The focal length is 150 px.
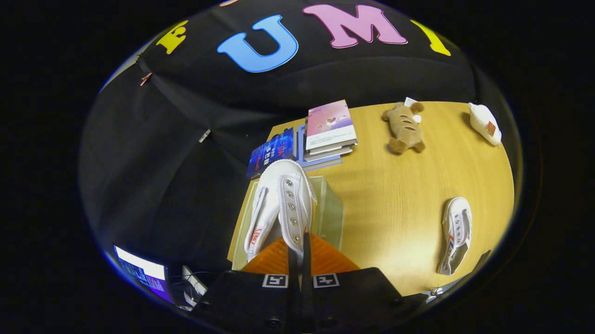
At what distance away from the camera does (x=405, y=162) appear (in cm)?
37.6

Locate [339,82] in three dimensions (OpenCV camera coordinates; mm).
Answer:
(163, -448, 531)

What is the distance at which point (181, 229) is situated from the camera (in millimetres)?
615

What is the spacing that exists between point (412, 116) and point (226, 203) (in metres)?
1.10

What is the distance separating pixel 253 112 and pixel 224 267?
45.66 inches

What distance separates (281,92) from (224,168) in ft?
2.14

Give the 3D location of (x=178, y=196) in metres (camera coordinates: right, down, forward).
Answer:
(-0.696, 0.155, 0.647)

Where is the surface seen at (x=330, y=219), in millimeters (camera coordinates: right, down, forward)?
(58, 107, 288)

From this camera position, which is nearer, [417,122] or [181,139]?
[417,122]

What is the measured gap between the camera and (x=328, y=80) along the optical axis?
20.98 inches

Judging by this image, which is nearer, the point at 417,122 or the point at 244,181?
the point at 417,122

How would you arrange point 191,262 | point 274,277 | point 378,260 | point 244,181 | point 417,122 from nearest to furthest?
point 274,277 < point 378,260 < point 417,122 < point 191,262 < point 244,181

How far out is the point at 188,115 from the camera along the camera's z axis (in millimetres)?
719

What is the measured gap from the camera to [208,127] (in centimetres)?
83.8

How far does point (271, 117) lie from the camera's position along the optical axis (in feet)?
2.69

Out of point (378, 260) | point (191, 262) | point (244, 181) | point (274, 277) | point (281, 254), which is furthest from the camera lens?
point (244, 181)

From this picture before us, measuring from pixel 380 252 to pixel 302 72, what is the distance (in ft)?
2.54

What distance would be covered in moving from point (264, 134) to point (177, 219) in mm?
822

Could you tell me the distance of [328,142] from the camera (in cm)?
43.0

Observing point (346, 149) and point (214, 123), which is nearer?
point (346, 149)

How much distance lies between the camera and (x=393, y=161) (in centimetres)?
39.8

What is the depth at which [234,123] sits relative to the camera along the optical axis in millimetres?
872

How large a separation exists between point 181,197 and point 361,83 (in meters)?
1.13
